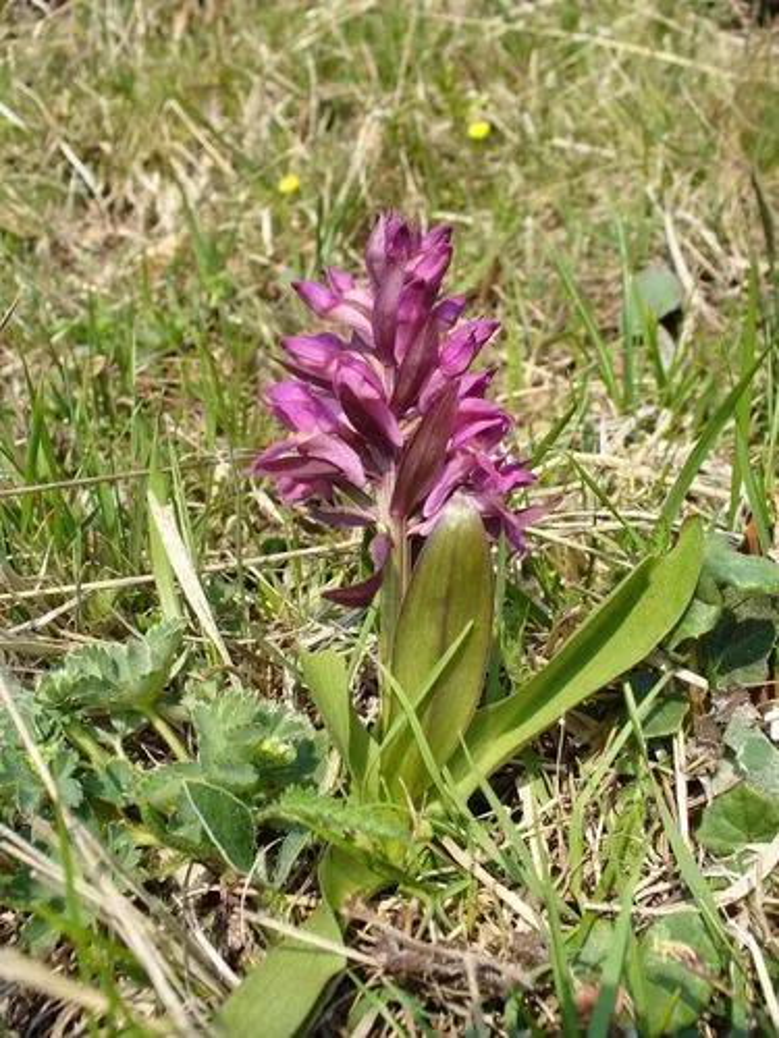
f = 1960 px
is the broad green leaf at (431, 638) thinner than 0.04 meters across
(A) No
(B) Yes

(B)

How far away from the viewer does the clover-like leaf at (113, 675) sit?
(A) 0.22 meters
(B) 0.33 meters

(B)

